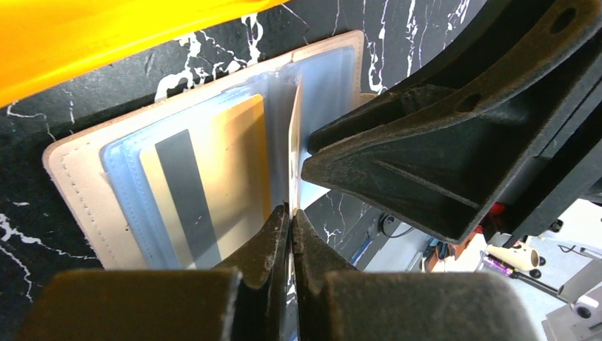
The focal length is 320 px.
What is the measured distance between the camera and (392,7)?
0.202 m

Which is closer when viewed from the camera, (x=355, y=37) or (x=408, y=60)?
(x=355, y=37)

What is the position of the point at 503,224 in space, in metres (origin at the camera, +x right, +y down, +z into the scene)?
(0.087, 0.023, 0.138)

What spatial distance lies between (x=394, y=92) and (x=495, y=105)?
53 millimetres

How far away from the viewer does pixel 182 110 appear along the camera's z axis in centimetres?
11.1

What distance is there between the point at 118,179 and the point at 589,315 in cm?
99.2

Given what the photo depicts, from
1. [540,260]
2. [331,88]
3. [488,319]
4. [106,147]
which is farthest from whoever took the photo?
[540,260]

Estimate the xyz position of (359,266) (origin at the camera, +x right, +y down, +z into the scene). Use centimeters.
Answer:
(7.1, 11.6, 38.9)

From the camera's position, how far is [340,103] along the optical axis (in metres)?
0.190

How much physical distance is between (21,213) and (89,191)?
17 mm

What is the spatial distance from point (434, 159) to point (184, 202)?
4.15 inches

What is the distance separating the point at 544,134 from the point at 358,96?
0.114 metres

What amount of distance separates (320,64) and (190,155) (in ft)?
0.267

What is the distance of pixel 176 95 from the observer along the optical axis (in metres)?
0.108

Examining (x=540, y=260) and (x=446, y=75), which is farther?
(x=540, y=260)

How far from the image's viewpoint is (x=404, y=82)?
15.7 cm

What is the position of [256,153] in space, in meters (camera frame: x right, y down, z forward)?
(-0.021, -0.008, 0.149)

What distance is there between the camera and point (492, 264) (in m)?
2.452

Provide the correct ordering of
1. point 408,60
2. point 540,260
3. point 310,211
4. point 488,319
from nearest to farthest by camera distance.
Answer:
point 488,319 → point 310,211 → point 408,60 → point 540,260

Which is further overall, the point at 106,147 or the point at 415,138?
the point at 415,138

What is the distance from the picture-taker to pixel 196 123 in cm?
11.7

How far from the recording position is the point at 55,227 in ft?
0.310

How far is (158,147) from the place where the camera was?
0.108 m
